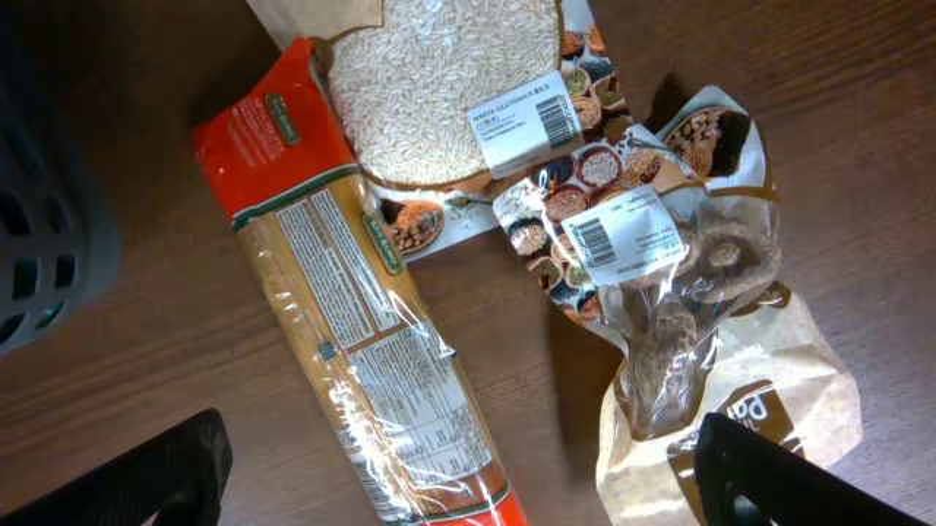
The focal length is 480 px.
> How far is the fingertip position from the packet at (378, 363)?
148 mm
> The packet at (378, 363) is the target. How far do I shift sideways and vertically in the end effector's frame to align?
43 mm to the left, then 73 mm down
